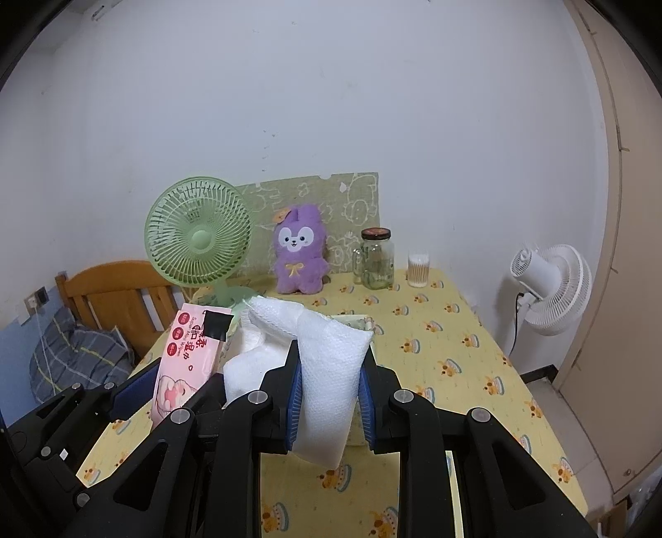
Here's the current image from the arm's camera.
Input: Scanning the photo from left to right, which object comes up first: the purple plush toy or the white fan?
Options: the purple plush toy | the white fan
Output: the purple plush toy
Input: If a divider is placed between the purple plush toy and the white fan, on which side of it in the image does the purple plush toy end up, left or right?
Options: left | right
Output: left
